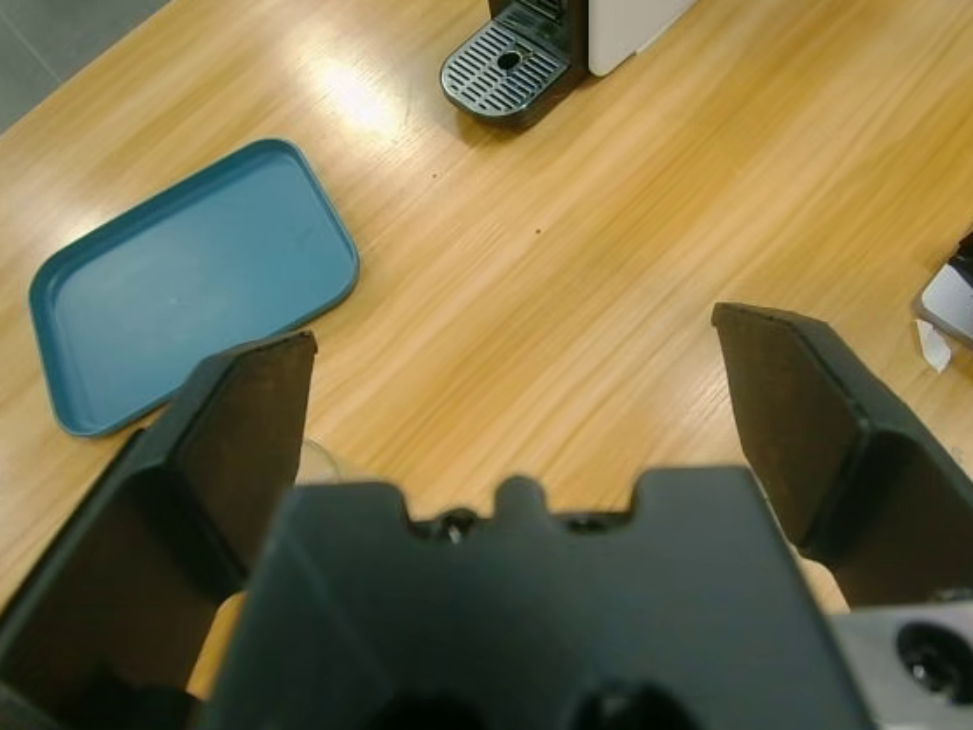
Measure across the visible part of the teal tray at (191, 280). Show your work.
Physical size ≈ 24.4 cm
Edges: (42, 366), (329, 203)
Size in pixels = √((329 - 42)² + (366 - 203)²) = 330 px
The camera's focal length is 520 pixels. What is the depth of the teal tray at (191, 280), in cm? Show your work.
Depth = focal length × physical size / size in pixels = 520 × 24.4 / 330 = 38.4 cm
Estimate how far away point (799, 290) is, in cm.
33.6
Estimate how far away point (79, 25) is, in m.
1.805
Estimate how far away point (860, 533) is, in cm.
8.2
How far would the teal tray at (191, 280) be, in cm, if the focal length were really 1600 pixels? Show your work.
Depth = focal length × physical size / size in pixels = 1600 × 24.4 / 330 = 118.3 cm
